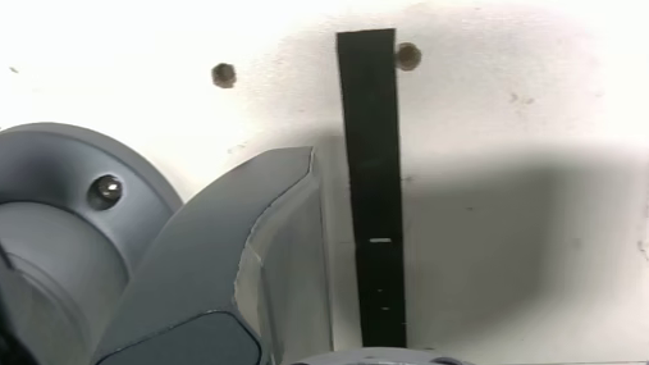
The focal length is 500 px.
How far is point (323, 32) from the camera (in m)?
0.17
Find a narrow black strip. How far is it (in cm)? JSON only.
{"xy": [370, 170], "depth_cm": 19.0}
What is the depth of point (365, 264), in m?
0.21
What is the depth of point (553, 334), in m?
0.22
